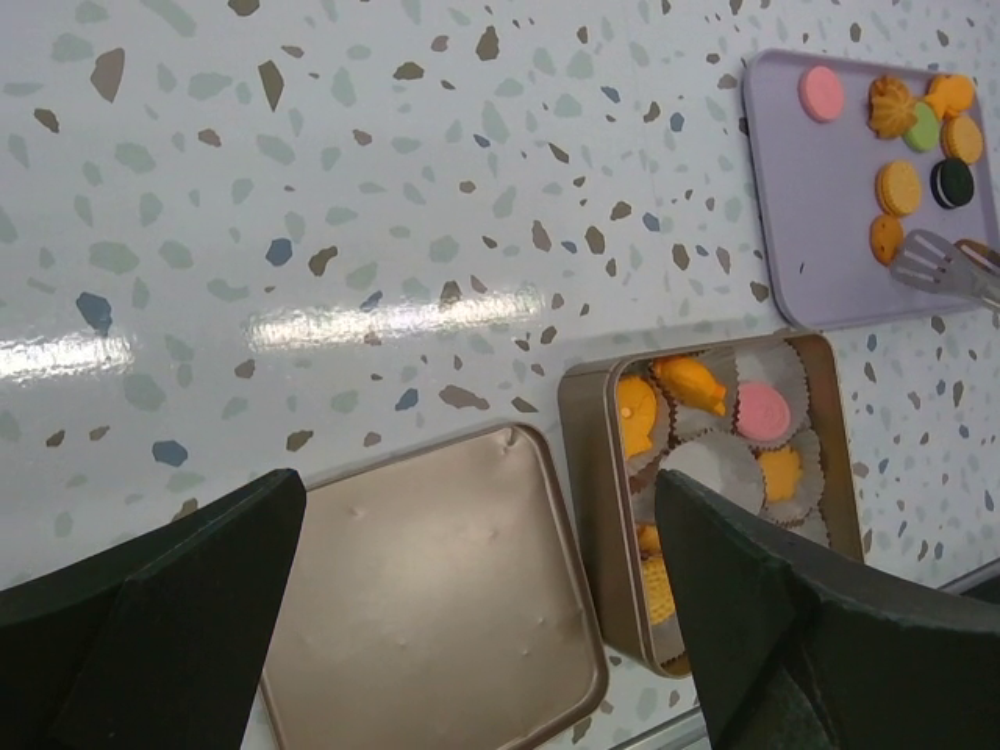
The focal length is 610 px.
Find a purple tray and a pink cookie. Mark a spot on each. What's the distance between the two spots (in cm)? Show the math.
Purple tray: at (814, 167), depth ≈ 49.1 cm
Pink cookie: at (821, 92), depth ≈ 49.0 cm
Offset across the image ≈ 6.1 cm
Depth offset = 49.1 - 49.0 = 0.1 cm
Total distance = √(offset across the image² + depth offset²) = √(6.1² + 0.1²) = 6.1 cm
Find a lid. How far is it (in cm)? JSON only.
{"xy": [435, 625], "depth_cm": 33.9}
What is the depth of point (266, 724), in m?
0.299
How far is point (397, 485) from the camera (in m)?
0.335
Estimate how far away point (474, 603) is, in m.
0.349
